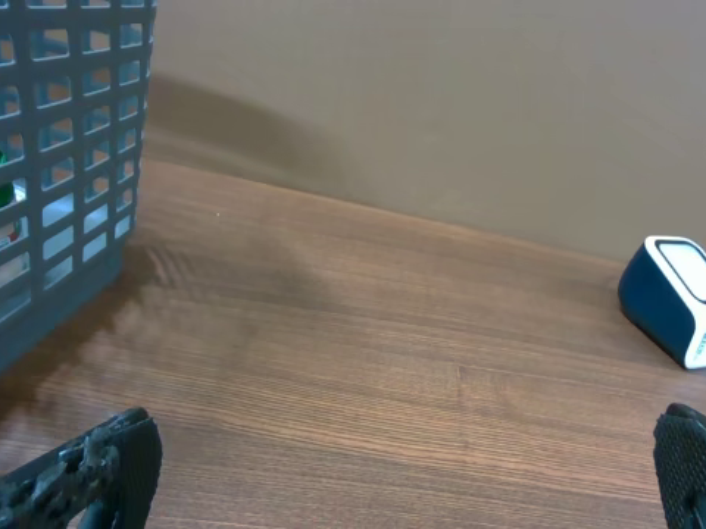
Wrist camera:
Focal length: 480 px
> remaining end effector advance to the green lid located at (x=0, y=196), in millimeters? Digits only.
157
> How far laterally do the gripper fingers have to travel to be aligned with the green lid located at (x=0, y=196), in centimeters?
left by 20.4
